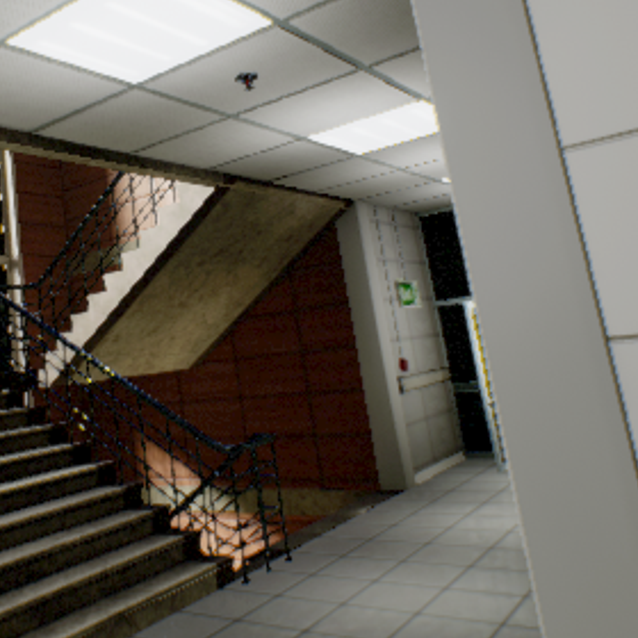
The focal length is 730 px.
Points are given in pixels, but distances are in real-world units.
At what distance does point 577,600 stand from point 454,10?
5.20 ft

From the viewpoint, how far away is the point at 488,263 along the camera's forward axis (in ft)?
7.07

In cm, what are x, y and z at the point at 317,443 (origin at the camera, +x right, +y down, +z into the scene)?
(-11, 143, 933)

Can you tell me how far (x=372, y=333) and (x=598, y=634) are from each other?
682 cm

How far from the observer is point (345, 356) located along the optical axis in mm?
9098

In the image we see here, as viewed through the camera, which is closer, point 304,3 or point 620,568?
point 620,568

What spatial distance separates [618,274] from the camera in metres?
2.05

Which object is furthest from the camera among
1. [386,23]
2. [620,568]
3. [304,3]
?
[386,23]

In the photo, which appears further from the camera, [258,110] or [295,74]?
[258,110]

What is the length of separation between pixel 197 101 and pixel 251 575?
3675 millimetres

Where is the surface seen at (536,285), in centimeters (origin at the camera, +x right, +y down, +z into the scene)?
(54, -11, 210)

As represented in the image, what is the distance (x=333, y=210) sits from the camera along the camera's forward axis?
8726 millimetres

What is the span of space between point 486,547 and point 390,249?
167 inches

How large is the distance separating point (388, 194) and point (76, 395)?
5739 millimetres

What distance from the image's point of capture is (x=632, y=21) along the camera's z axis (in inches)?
78.1

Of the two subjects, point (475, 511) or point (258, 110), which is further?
point (475, 511)

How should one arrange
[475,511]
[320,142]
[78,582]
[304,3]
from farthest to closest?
[475,511] > [320,142] > [78,582] > [304,3]

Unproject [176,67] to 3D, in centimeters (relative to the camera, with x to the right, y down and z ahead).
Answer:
(-80, -143, 391)

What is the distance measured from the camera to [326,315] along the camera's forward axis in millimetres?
9184

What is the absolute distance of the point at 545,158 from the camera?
6.79 feet

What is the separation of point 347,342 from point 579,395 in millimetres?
7011

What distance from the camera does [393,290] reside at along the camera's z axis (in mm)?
9531

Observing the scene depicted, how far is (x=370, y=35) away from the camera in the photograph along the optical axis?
13.0 feet
